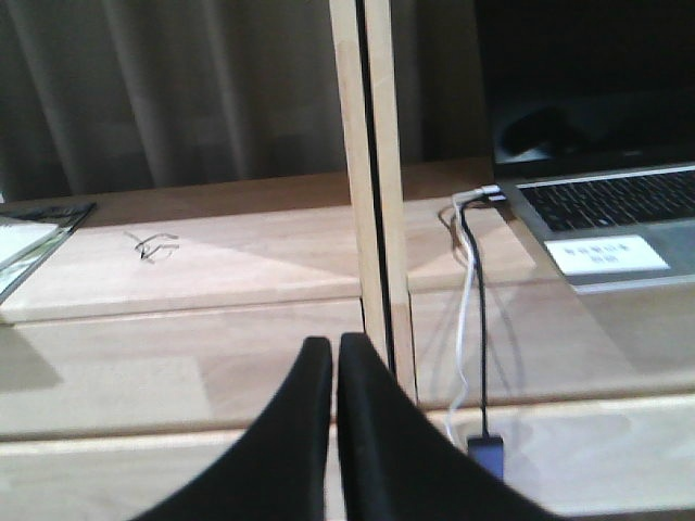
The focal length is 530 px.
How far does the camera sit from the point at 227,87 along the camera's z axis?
76.5cm

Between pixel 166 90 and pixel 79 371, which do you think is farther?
pixel 166 90

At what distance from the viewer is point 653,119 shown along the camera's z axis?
604 millimetres

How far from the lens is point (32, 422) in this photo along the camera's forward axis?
1.831ft

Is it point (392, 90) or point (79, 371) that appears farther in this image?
point (79, 371)

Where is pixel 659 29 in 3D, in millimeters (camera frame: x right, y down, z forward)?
(360, -231, 599)

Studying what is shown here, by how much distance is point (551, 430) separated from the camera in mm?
549

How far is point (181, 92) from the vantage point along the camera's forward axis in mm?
800

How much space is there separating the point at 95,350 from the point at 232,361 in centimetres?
13.0

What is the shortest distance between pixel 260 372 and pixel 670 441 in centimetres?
42.2

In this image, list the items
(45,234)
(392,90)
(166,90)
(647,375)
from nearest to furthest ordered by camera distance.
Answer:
(392,90) < (647,375) < (45,234) < (166,90)

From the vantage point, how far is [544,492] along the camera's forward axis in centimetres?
58.6

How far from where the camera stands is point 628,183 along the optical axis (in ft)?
1.845

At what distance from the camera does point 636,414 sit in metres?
0.537

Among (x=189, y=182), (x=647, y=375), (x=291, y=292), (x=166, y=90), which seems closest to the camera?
(x=291, y=292)

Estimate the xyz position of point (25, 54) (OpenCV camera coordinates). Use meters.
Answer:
(-0.442, -0.265, 0.782)

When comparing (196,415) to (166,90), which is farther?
(166,90)

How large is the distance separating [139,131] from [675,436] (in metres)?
0.756

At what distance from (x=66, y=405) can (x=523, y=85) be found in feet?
1.947

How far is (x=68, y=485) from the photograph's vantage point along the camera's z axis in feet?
1.957

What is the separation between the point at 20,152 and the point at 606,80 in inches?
33.39

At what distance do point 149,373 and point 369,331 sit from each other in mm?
218

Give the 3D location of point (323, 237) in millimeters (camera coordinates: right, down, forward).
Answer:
(-11, -1, 563)
